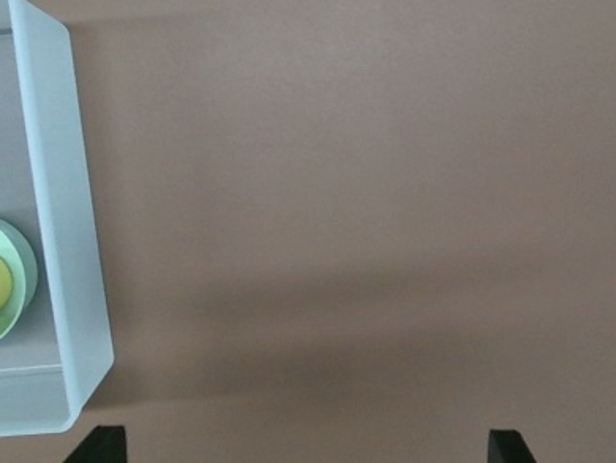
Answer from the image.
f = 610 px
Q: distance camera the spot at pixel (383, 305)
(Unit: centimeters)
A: 54.4 cm
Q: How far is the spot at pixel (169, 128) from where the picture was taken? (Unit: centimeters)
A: 52.8 cm
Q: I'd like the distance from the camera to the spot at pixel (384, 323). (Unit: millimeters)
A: 547 mm
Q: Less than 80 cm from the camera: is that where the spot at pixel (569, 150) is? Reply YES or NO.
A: YES
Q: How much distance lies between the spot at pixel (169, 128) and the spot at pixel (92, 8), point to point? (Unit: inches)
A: 4.6 in
